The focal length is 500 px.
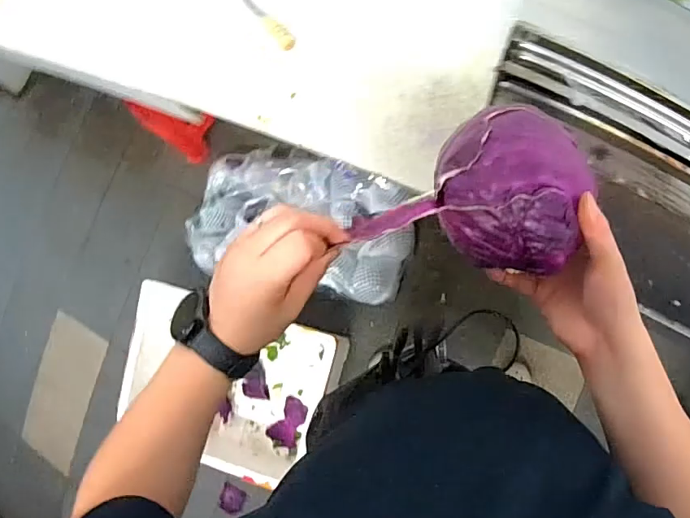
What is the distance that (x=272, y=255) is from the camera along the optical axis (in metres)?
0.340

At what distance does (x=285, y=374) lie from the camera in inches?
59.05

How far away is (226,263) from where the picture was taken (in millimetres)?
365

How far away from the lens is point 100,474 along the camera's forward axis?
354mm

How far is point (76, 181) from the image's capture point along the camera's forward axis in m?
1.849

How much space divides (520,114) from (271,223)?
0.640 ft

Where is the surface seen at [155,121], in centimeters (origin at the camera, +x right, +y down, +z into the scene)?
(-72.7, -53.0, 176.4)

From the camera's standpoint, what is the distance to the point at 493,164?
12.75 inches

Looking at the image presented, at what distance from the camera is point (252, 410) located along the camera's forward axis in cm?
147.3

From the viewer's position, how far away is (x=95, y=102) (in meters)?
1.921

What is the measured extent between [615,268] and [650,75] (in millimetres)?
426

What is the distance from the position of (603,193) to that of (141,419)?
579 mm

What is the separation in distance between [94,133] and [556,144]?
204.3 cm

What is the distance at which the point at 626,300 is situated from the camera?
1.094 feet

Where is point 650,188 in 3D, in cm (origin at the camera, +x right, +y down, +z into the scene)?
(39.6, -9.6, 55.6)

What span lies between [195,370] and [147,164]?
1649 mm

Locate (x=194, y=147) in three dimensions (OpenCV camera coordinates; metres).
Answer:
(-0.539, -0.400, 1.695)
